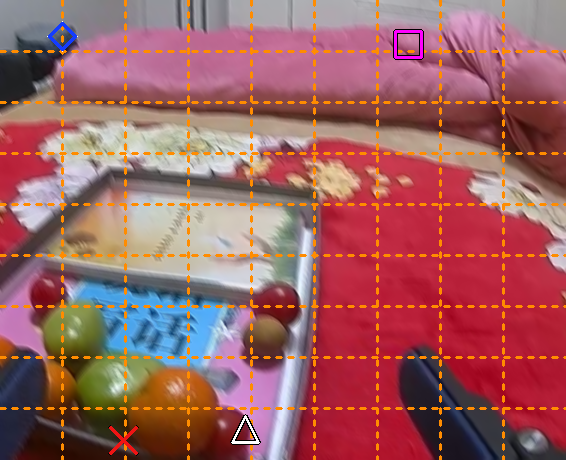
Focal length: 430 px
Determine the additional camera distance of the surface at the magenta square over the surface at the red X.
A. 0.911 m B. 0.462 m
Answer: A
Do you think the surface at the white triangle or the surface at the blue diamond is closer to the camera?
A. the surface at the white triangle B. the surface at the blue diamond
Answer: A
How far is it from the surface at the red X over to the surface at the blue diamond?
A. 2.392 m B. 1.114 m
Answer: A
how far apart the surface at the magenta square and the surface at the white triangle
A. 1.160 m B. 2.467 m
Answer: A
